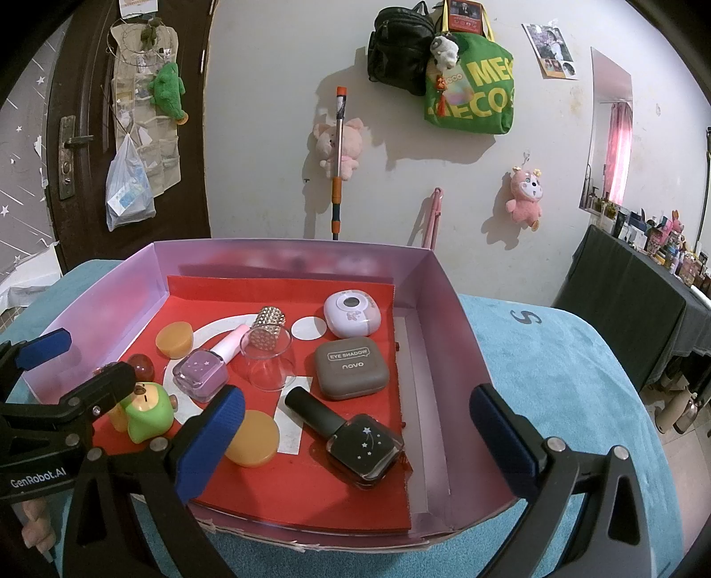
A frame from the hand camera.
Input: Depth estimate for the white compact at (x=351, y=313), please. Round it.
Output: approx. 22 cm
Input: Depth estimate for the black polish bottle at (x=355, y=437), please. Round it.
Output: approx. 14 cm
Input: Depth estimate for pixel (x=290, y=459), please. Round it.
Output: approx. 14 cm
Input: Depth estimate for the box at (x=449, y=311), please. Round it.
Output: approx. 18 cm
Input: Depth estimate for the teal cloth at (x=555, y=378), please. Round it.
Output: approx. 20 cm
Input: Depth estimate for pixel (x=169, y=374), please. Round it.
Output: approx. 19 cm
